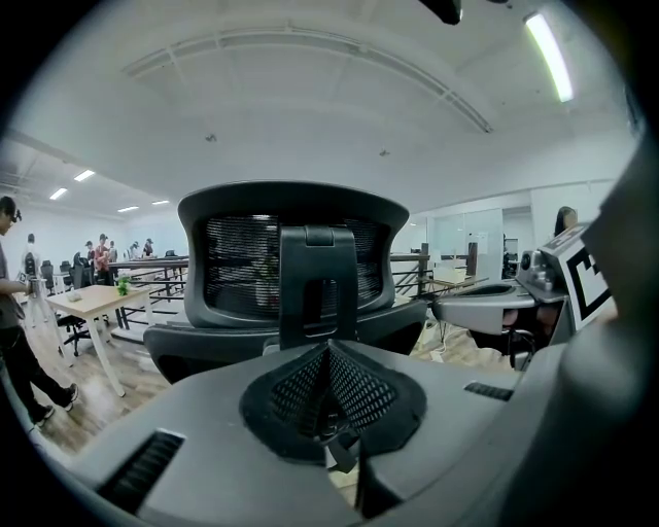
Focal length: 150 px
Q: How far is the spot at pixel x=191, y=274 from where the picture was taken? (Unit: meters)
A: About 0.173 meters from the camera.
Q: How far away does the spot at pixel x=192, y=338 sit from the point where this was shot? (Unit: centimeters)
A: 14.4 centimeters.
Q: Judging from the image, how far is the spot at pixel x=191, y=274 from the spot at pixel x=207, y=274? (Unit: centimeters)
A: Roughly 2.8 centimeters.
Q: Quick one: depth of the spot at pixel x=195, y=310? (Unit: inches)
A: I'd say 6.8 inches.
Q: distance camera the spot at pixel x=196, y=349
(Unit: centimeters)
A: The depth is 14.6 centimeters.
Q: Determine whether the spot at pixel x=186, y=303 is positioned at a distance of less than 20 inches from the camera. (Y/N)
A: Y.
